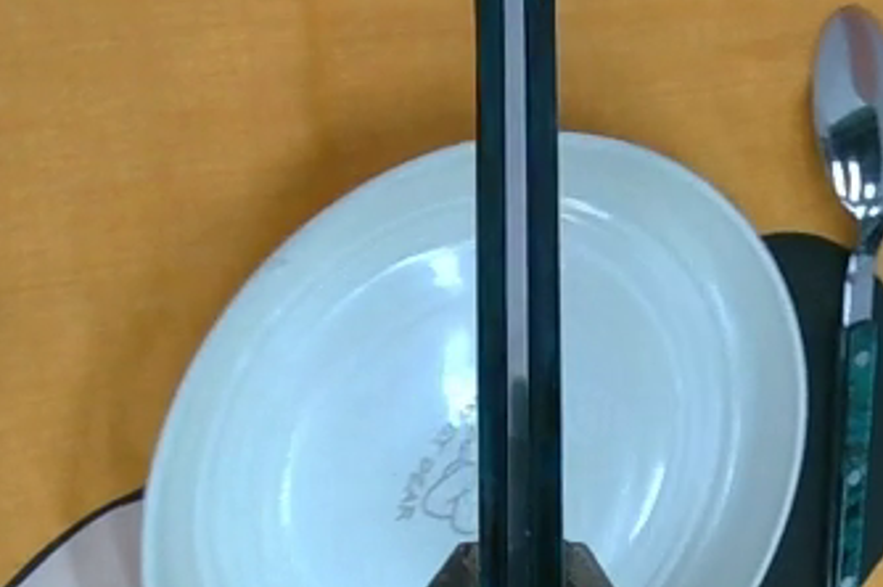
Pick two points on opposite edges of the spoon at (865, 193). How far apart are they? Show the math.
Physical span ≈ 16.7 cm
Edge pixels: (865, 11), (865, 503)
Apparent span = 503 − 11 = 492 px
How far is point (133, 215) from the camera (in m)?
0.23
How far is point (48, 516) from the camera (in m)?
0.24
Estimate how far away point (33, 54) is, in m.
0.21
